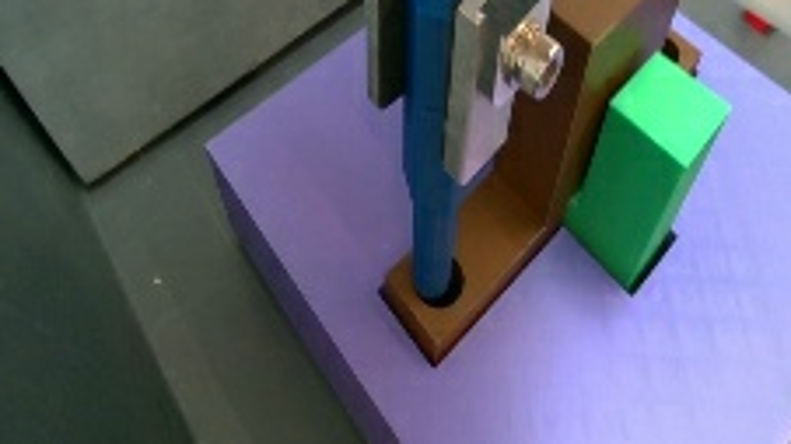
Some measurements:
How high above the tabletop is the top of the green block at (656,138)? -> Roughly 0.109 meters
